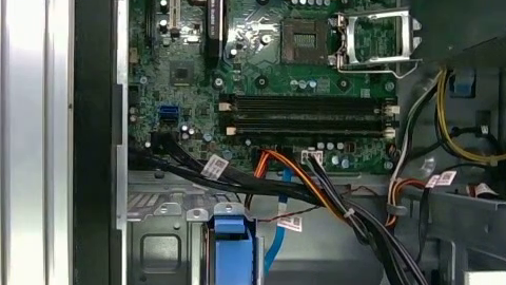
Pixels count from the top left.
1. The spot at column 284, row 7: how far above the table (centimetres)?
approximately 1.7 centimeters
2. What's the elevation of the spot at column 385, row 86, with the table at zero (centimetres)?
approximately 1.6 centimeters
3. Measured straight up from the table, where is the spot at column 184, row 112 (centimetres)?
approximately 2.0 centimeters
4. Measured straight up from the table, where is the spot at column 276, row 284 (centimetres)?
approximately 0.0 centimeters
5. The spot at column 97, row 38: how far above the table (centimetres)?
approximately 17.6 centimeters
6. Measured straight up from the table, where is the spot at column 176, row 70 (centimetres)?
approximately 2.0 centimeters
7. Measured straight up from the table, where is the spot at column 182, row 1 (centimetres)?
approximately 2.2 centimeters
